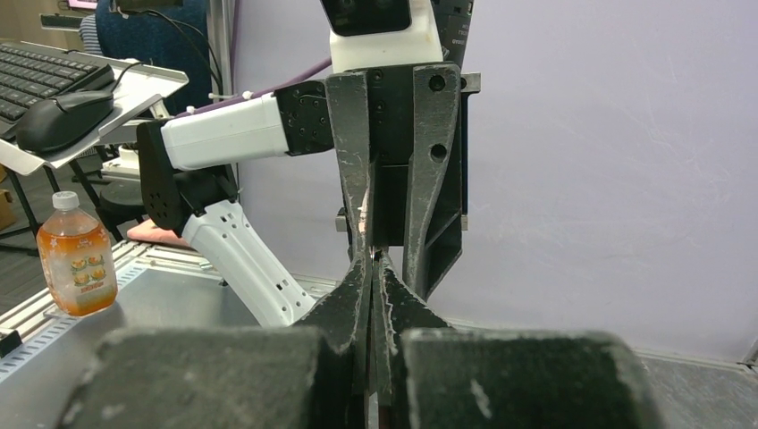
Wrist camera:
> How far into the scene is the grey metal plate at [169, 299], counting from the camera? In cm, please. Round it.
It's roughly 69 cm from the lens.
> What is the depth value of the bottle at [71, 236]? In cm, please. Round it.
57 cm.
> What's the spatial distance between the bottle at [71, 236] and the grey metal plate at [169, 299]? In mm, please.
I'd say 188 mm.
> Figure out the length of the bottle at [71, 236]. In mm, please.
Roughly 200 mm at its longest.
